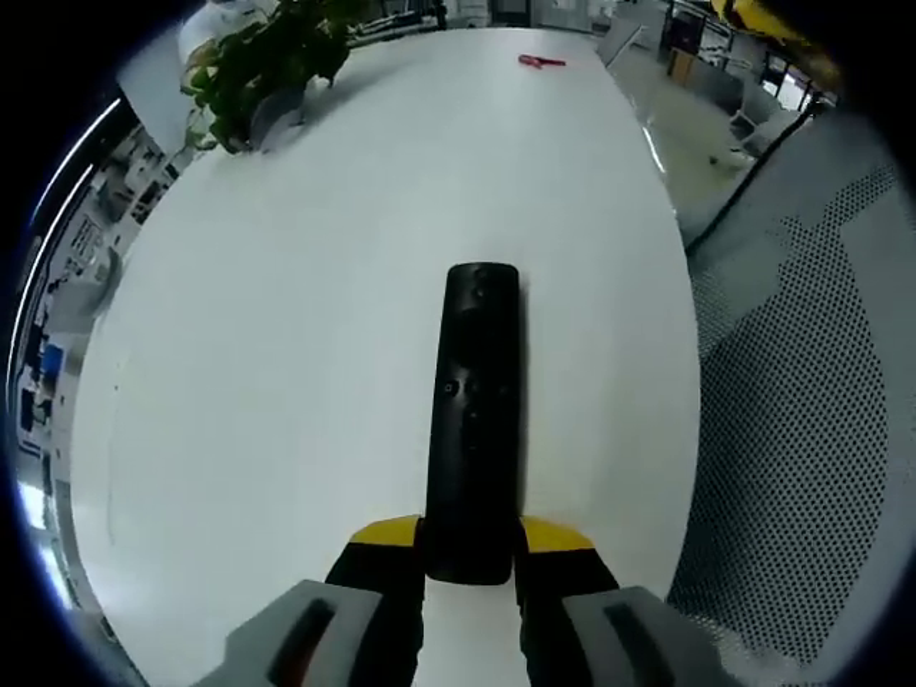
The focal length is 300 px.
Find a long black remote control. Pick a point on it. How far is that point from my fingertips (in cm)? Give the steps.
Where the fingertips would meet: at (468, 484), depth ≈ 12.4 cm
Long black remote control: at (468, 530), depth ≈ 10.3 cm
Ahead = object depth - fingertip depth = 10.3 - 12.4 = -2.1 cm
Right of the fingertips ≈ 0.1 cm
Down from the fingertips ≈ 1.1 cm
Total distance = √(ahead² + right² + down²) = √((-2.1)² + 0.1² + 1.1²) = 2.4 cm
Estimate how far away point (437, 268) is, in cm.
16.8
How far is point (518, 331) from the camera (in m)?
0.136
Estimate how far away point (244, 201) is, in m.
0.236
